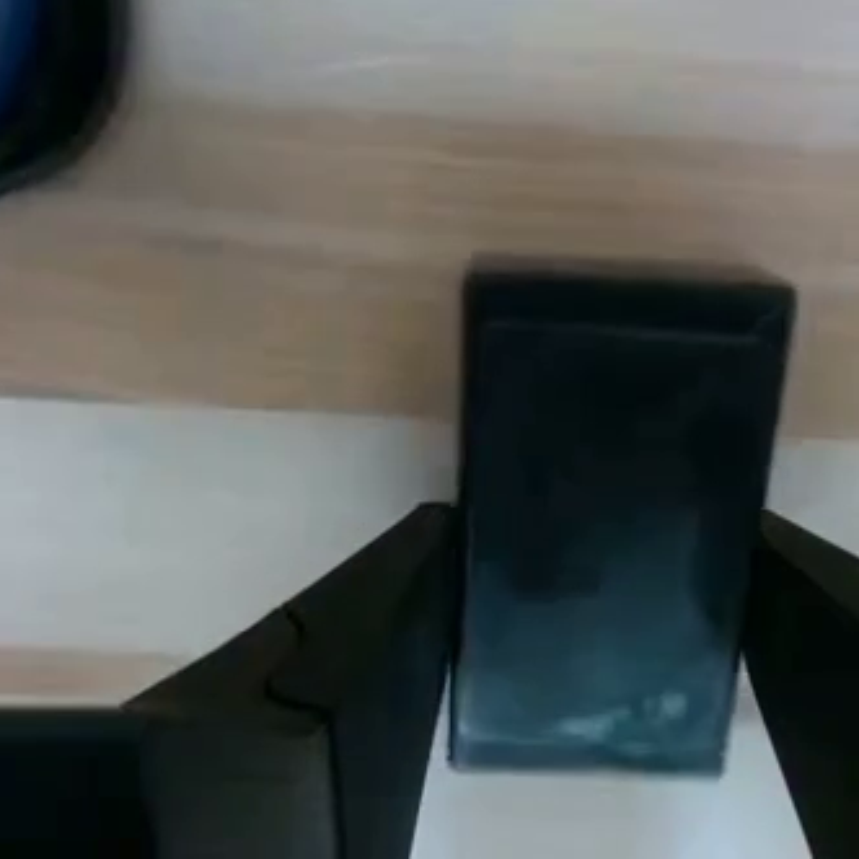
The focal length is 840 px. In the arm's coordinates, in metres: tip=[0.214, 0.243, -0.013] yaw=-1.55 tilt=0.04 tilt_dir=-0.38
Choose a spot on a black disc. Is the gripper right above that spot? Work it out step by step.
Black disc: pixel (37, 138)
Spot straight below the gripper: (594, 541)
Offset right in the image ≈ -0.060 m
Offset up in the image ≈ 0.050 m
Image right, in the arm's axes = (cos(yaw), sin(yaw)) = (cos(-1.55), sin(-1.55)) = (0.021, -1.000)
Image up, in the arm's axes = (-sin(yaw), cos(yaw)) = (1.000, 0.021)
Move = offset right · image right + offset up · image up = -0.060 · (0.021, -1.000) + 0.050 · (1.000, 0.021) = (0.049, 0.061) m
Target = tip + move = (0.214, 0.243) + (0.049, 0.061) = (0.263, 0.304) m
Distance to move = √(0.049² + 0.061²) = 0.078 m
Lined up (within 0.02 m)? 0.078 ≥ 0.02, so no
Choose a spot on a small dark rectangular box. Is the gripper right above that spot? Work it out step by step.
Small dark rectangular box: pixel (624, 363)
Spot straight below the gripper: (594, 541)
Offset right in the image ≈ 0.002 m
Offset up in the image ≈ 0.028 m
Image right, in the arm's axes = (cos(yaw), sin(yaw)) = (cos(-1.55), sin(-1.55)) = (0.021, -1.000)
Image up, in the arm's axes = (-sin(yaw), cos(yaw)) = (1.000, 0.021)
Move = offset right · image right + offset up · image up = 0.002 · (0.021, -1.000) + 0.028 · (1.000, 0.021) = (0.028, -0.001) m
Target = tip + move = (0.214, 0.243) + (0.028, -0.001) = (0.242, 0.242) m
Distance to move = √(0.028² + (-0.001)²) = 0.028 m
Lined up (within 0.02 m)? 0.028 ≥ 0.02, so no
